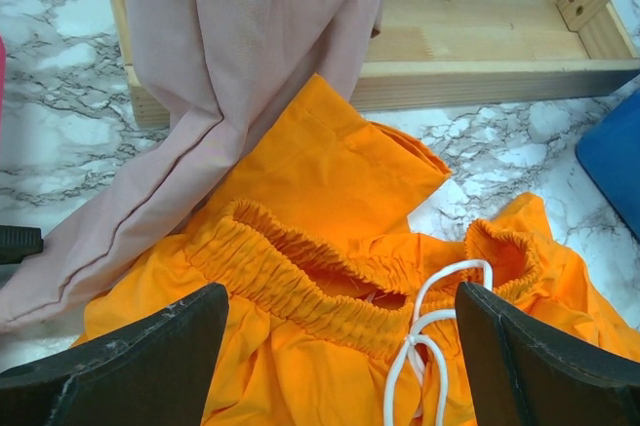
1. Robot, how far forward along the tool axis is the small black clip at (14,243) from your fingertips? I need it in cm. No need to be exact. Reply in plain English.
Along the gripper's pointing direction, the small black clip at (14,243) lies ahead of the fingertips by 7 centimetres.
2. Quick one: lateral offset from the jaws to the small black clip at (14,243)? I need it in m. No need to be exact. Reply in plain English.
With respect to the gripper tips, the lateral displacement of the small black clip at (14,243) is 0.18 metres to the left.
